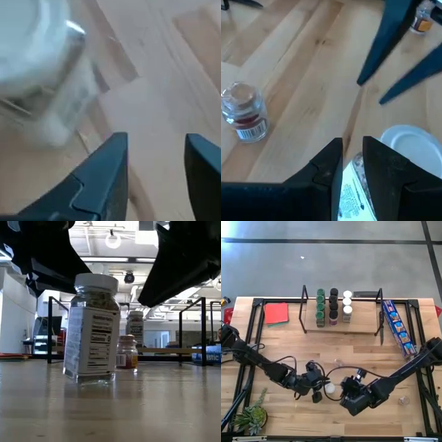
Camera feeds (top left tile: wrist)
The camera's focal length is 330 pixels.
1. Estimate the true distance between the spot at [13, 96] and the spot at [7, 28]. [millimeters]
Estimated: 21 millimeters.
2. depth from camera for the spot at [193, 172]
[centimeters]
The camera is 9.5 centimeters from the spot at [193, 172].
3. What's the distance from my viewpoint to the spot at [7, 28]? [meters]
Close to 0.098 meters.
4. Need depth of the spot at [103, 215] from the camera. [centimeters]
The depth is 6.2 centimeters.
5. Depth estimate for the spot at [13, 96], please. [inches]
It's about 4.2 inches away.
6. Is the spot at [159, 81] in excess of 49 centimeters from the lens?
nope
